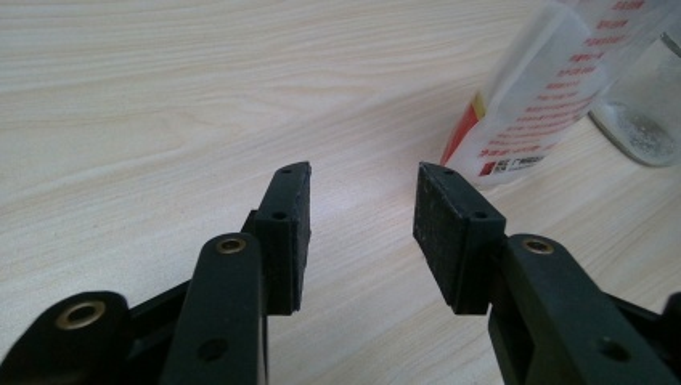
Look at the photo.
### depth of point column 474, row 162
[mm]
171

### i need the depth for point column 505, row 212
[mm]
198

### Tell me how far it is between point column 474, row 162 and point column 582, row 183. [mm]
110

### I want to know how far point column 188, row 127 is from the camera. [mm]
184

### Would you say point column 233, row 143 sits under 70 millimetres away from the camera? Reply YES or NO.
NO

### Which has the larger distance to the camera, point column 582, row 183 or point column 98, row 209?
point column 582, row 183

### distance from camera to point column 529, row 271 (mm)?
65

